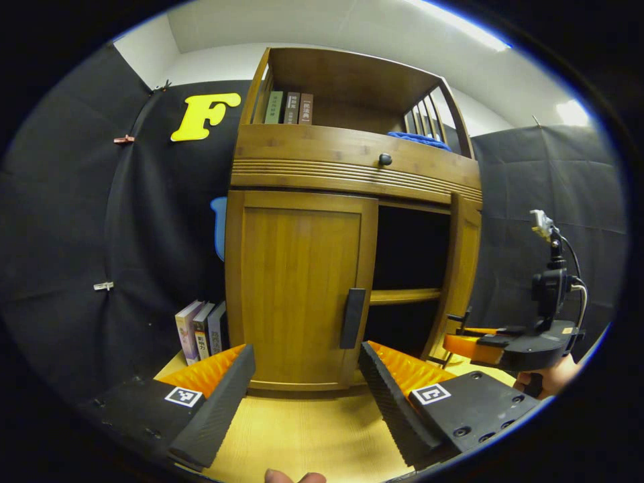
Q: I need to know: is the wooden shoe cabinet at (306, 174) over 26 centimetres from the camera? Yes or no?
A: yes
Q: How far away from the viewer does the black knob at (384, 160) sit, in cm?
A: about 37.8 centimetres
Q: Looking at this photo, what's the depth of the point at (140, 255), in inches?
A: about 26.4 inches
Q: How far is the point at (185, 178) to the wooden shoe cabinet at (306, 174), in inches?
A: about 25.0 inches
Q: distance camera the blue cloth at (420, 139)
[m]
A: about 0.482 metres
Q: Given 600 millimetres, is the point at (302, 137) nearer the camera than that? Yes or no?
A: yes
